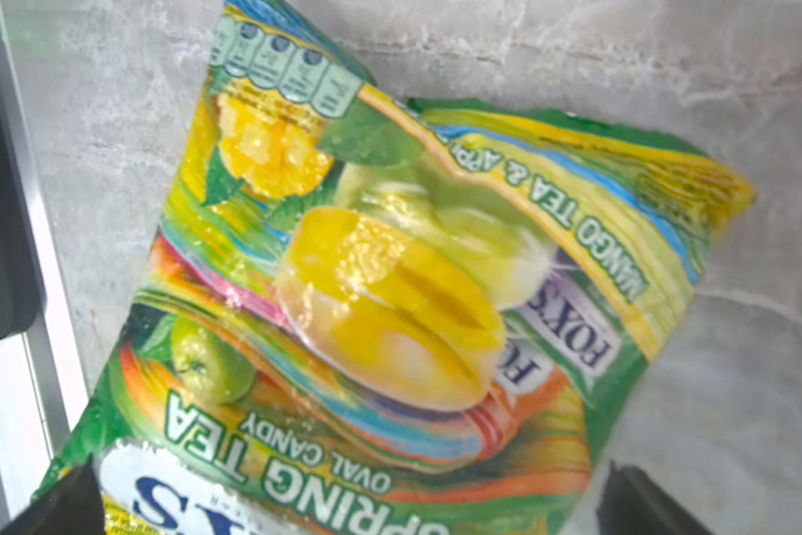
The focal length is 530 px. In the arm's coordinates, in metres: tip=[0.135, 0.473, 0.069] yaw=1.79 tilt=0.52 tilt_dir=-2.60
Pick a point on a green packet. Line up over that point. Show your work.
Green packet: pixel (413, 298)
Where the gripper would land: (366, 446)
Offset right in the picture: about 0.011 m
Offset up in the picture: about 0.031 m
Picture right, in the arm's axes = (cos(yaw), sin(yaw)) = (cos(1.79), sin(1.79)) = (-0.217, 0.976)
Picture up, in the arm's axes = (-sin(yaw), cos(yaw)) = (-0.976, -0.217)
Move = offset right * picture right + offset up * picture up = 0.011 * (-0.217, 0.976) + 0.031 * (-0.976, -0.217) = (-0.033, 0.004) m
New position = tip + move = (0.135, 0.473) + (-0.033, 0.004) = (0.102, 0.477) m
Length of the move = sqrt((-0.033)^2 + 0.004^2) = 0.033 m
Lined up before the move (within 0.02 m)? 0.033 >= 0.02, so no
